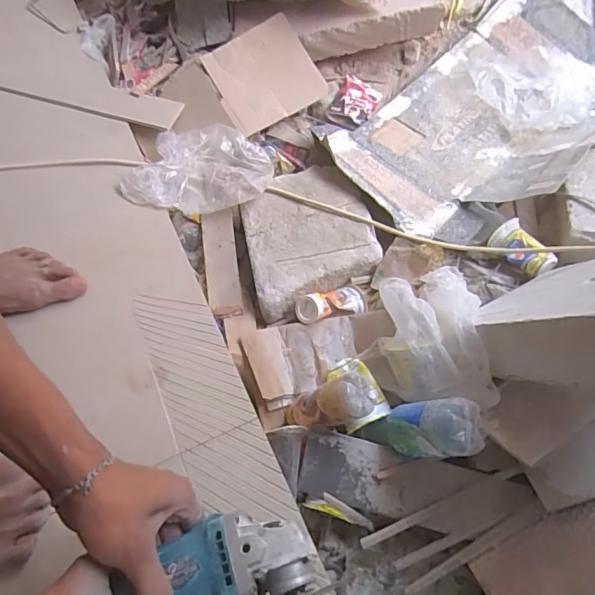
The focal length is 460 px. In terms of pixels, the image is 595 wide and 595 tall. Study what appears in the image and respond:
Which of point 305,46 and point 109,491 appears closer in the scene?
point 109,491

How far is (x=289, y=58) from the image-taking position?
84.6 centimetres

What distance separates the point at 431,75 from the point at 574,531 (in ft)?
2.685

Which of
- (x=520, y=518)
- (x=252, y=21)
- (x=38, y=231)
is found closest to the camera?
(x=520, y=518)

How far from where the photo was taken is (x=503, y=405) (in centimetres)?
58.2

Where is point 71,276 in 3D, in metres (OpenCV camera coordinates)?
(-0.320, -0.031, 0.637)

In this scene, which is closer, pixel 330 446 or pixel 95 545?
pixel 95 545

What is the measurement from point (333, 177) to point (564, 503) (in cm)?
54.6

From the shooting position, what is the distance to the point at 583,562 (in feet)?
1.552

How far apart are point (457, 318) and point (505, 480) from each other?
196 mm

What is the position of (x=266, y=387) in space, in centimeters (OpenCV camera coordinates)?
(-4.2, 11.8, 62.1)

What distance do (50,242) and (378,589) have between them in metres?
0.680

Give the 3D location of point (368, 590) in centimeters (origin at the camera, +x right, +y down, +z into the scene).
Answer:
(8.1, 33.9, 56.1)

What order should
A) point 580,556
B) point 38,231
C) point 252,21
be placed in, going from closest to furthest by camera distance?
point 580,556, point 38,231, point 252,21

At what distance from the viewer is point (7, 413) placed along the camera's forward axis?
35.1 cm

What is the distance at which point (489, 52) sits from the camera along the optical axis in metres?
0.952

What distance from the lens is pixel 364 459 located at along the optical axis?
0.590 metres

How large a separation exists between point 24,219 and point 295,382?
52.7cm

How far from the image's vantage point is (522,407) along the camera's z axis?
1.881 feet

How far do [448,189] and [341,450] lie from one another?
479 mm

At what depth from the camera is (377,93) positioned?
0.918m

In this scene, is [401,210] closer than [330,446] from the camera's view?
No

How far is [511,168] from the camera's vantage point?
805mm
